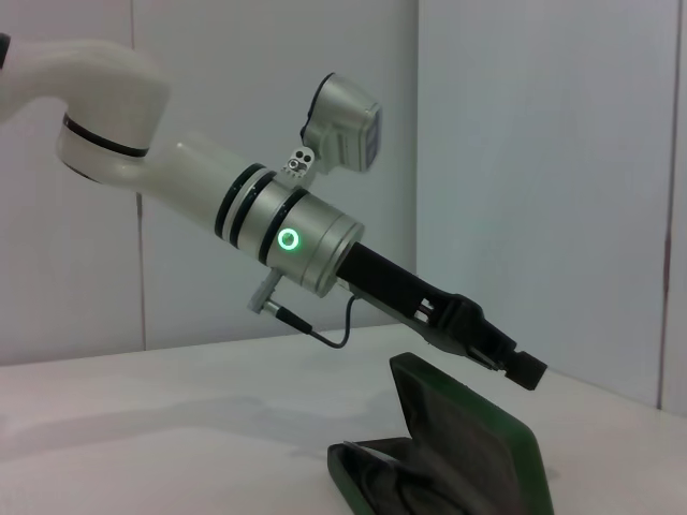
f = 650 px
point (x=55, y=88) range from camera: 385 mm.
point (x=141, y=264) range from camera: 744 mm.
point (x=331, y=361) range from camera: 745 mm.
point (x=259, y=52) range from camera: 798 mm.
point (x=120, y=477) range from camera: 460 mm.
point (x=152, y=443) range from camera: 519 mm.
